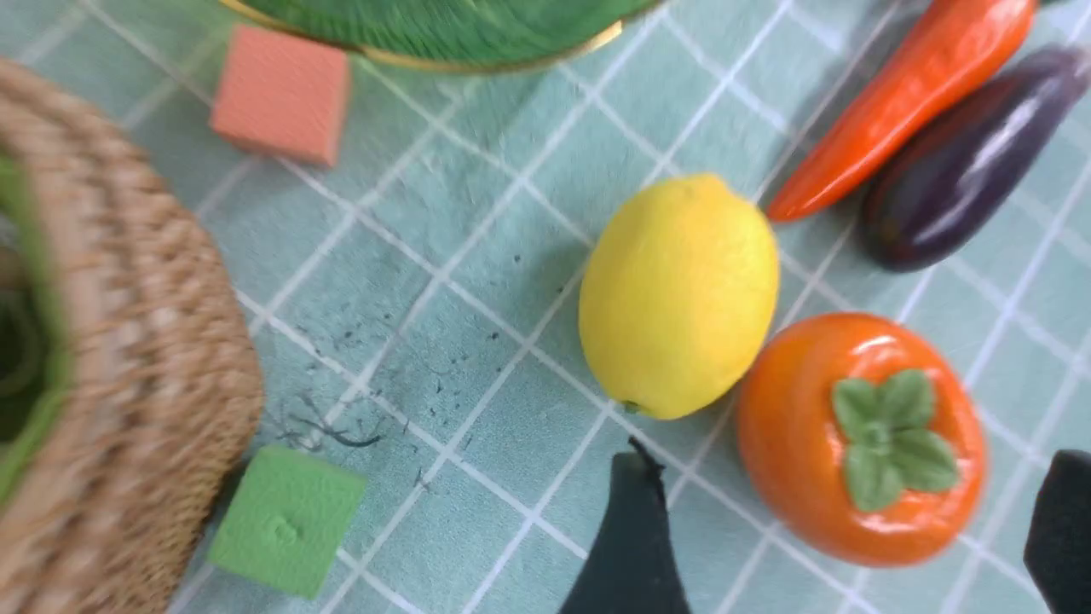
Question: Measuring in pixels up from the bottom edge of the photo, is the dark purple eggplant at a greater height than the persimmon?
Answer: yes

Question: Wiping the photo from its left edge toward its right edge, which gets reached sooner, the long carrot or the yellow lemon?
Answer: the yellow lemon

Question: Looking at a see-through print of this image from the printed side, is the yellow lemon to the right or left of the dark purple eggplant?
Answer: left

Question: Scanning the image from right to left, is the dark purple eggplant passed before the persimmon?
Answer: yes

